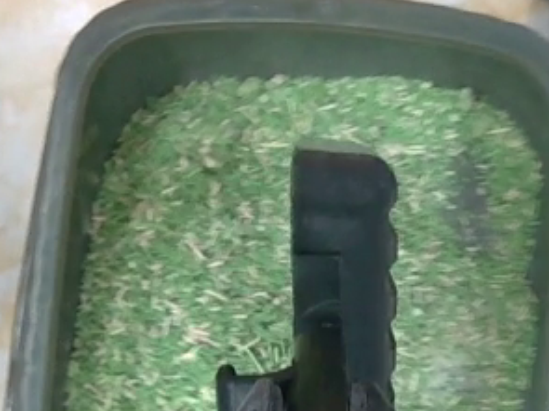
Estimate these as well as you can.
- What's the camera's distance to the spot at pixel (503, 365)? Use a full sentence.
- In this image, the depth of the spot at pixel (503, 365) is roughly 352 mm.
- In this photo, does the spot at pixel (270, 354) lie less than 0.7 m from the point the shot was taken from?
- Yes.
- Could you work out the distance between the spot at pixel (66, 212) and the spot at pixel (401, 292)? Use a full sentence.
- Taking depth into account, the spot at pixel (66, 212) and the spot at pixel (401, 292) are 167 mm apart.
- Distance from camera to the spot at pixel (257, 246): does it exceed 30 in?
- No.
